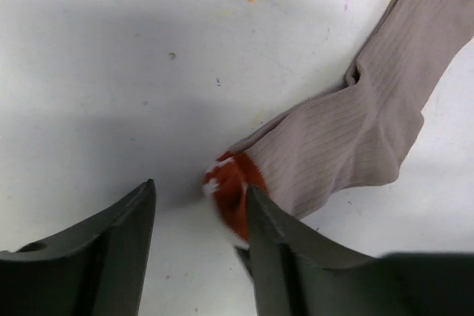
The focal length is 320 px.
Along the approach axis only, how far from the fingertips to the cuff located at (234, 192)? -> 0.5 cm.
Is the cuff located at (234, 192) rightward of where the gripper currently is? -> Yes.
